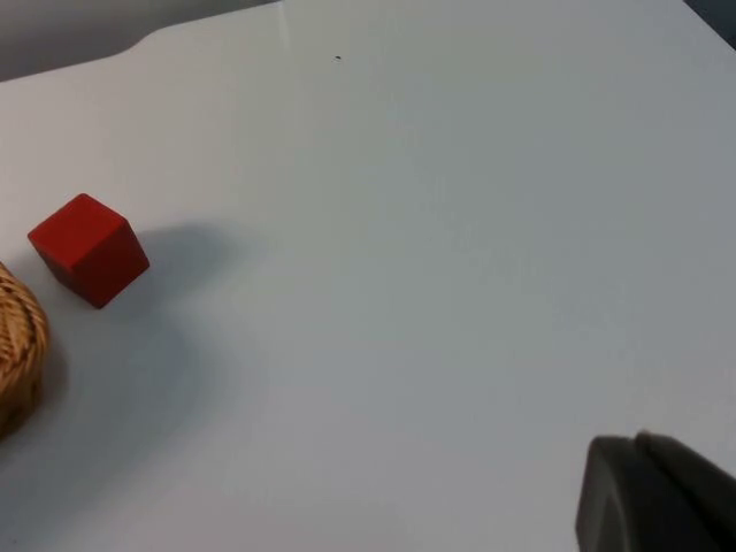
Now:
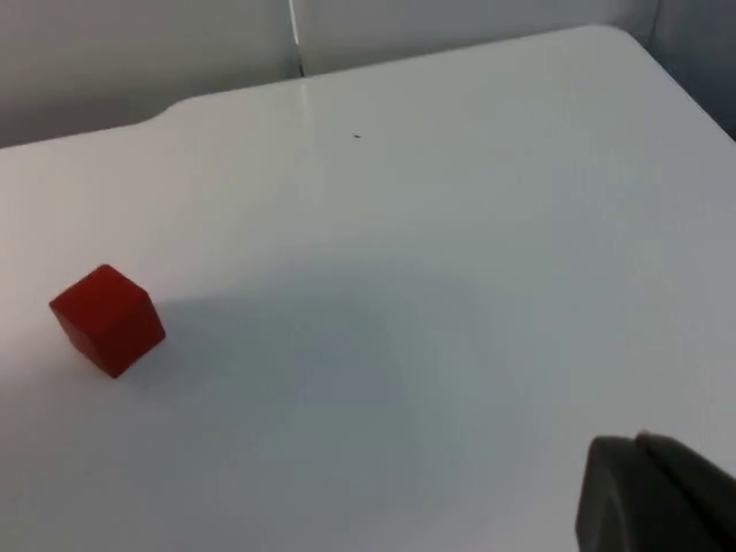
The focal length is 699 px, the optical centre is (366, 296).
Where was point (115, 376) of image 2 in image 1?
[99, 307]
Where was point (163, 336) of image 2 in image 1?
[147, 266]
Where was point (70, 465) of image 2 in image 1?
[58, 395]
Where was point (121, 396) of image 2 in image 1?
[106, 326]
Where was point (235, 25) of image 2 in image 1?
out of view
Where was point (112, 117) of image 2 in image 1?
[86, 54]
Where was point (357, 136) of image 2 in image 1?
[339, 58]
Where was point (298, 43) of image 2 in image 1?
out of view
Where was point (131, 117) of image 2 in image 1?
[106, 53]
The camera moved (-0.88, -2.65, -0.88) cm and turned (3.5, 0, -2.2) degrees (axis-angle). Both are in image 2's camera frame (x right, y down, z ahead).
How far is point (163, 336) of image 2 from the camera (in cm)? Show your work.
Same point in image 1: (147, 266)
Lens distortion: small
With the camera's turn undone = (147, 266) rotated by (-3.5, 0, 2.2) degrees = (148, 300)
Parallax in y = 300 − 336 = -36 px
Pixels from centre = 300 − 296 = 4 px
Depth = (focal length × move down − pixels from centre × move ahead) ÷ parallax = (699 × (-2.65) − 4 × (-0.88)) ÷ (-36) = (-1852.35 − (-3.52)) ÷ (-36) = -1848.83 ÷ (-36) = 51.4 cm
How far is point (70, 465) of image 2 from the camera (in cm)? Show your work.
Same point in image 1: (58, 395)
Lens distortion: small
With the camera's turn undone = (58, 395) rotated by (-3.5, 0, 2.2) degrees = (50, 427)
Parallax in y = 427 − 465 = -38 px
Pixels from centre = 427 − 296 = 131 px
Depth = (focal length × move down − pixels from centre × move ahead) ÷ parallax = (699 × (-2.65) − 131 × (-0.88)) ÷ (-38) = (-1852.35 − (-115.28)) ÷ (-38) = -1737.07 ÷ (-38) = 45.7 cm
